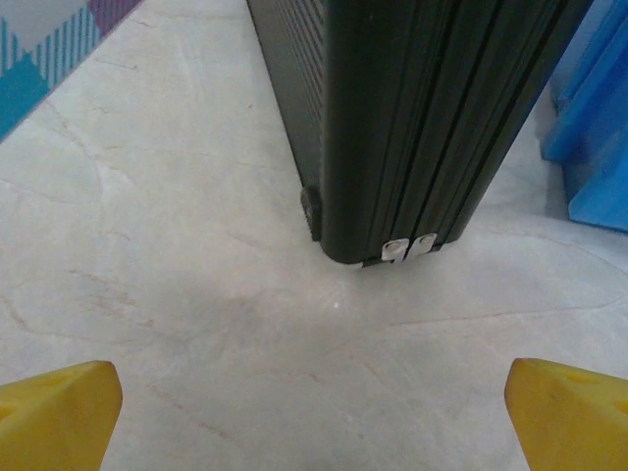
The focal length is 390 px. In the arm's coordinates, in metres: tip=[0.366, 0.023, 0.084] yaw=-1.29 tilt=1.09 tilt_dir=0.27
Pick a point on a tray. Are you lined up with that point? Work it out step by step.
Tray: at (598, 127)
Going straight down, the gripper lands at: (307, 431)
Gap right in the image ≈ 0.135 m
Gap up in the image ≈ 0.119 m
Image right, in the arm's axes = (cos(yaw), sin(yaw)) = (cos(-1.29), sin(-1.29)) = (0.277, -0.961)
Image up, in the arm's axes = (-sin(yaw), cos(yaw)) = (0.961, 0.277)
Move = gap right × image right + gap up × image up = 0.135 × (0.277, -0.961) + 0.119 × (0.961, 0.277) = (0.152, -0.097) m
Target = tip + move = (0.366, 0.023) + (0.152, -0.097) = (0.518, -0.074) m
Distance to move = √(0.152² + (-0.097)²) = 0.180 m
Lined up (within 0.02 m)? 0.180 ≥ 0.02, so no
